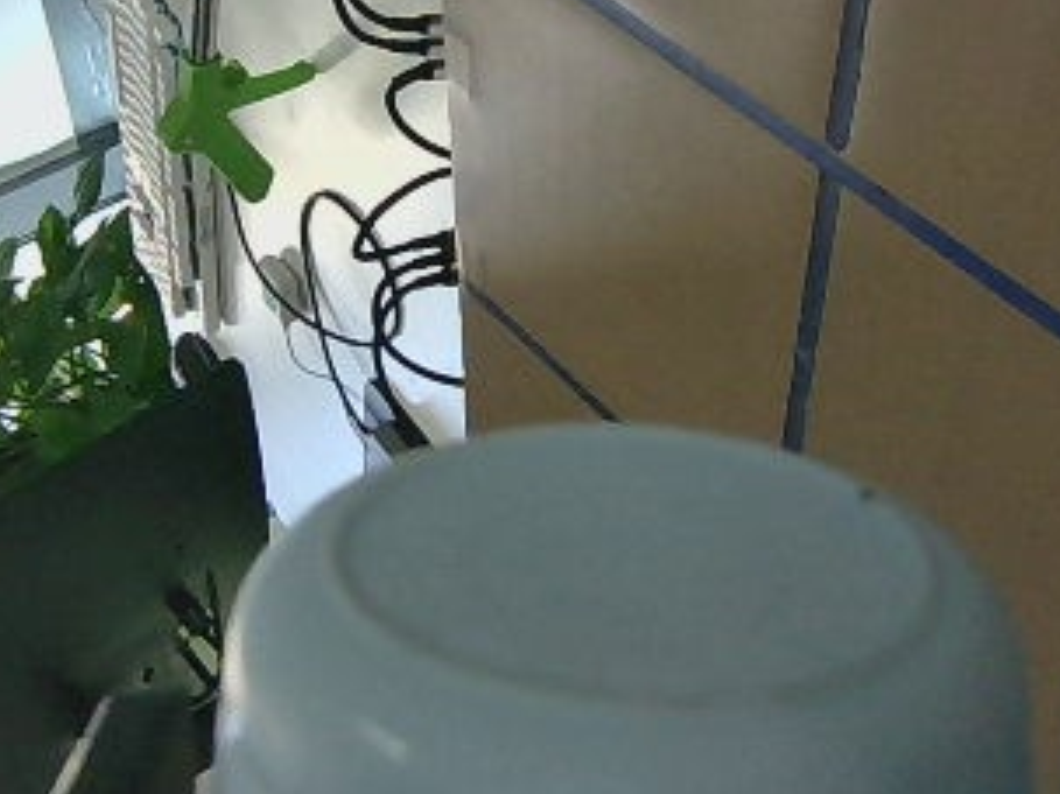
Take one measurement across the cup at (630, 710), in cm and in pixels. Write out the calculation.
True span: about 5.8 cm
Endpoints: (222, 710), (1030, 710)
Apparent span = 1030 - 222 = 808 px
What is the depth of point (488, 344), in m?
0.877
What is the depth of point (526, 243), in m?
0.785
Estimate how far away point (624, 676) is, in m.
0.109
